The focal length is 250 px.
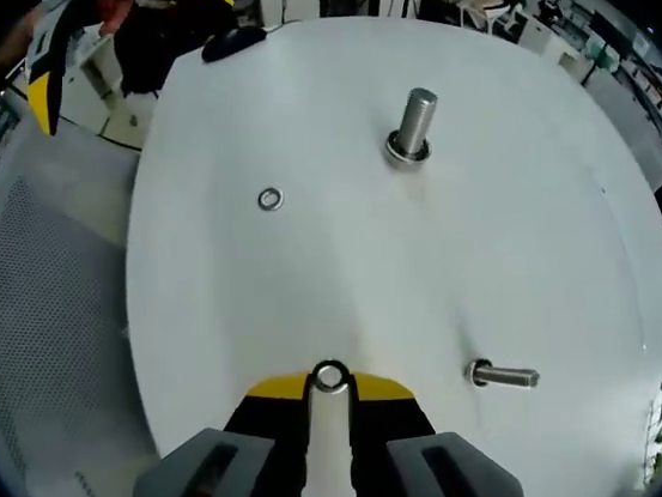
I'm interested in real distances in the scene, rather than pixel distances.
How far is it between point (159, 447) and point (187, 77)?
43.9 centimetres

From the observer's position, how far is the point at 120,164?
7.54 inches

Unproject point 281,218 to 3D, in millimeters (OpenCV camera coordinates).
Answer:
(-34, -21, 173)

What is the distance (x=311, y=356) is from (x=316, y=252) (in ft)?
0.215

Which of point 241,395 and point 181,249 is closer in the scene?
point 241,395

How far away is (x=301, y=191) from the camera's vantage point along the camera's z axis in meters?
0.181

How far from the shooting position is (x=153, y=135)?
219 mm

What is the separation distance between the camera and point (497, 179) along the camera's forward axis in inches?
7.41

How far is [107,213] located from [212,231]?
128 millimetres

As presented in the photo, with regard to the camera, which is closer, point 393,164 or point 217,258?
point 217,258

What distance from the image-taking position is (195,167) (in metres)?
0.195

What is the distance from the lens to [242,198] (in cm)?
18.0

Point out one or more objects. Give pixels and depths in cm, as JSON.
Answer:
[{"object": "small bolt", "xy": [502, 377], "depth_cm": 10.3}, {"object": "loose washer", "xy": [272, 198], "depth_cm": 18.0}, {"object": "large bolt", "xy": [413, 128], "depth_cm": 15.3}]

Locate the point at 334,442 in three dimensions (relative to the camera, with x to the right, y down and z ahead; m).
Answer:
(0.004, 0.115, 0.120)

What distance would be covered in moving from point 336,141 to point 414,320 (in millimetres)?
150

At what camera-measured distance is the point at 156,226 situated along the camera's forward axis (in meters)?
0.174

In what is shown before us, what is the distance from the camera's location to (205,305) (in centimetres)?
15.1
